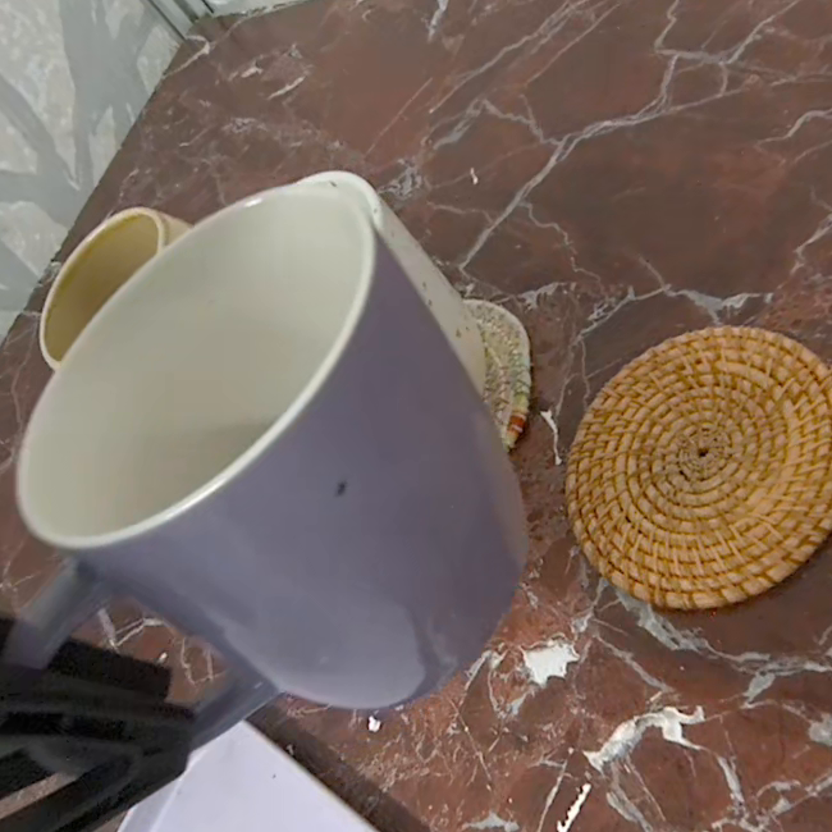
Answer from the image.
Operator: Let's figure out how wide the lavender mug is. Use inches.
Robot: 3.9 inches or so.
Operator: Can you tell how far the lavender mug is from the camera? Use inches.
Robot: Roughly 6.0 inches.
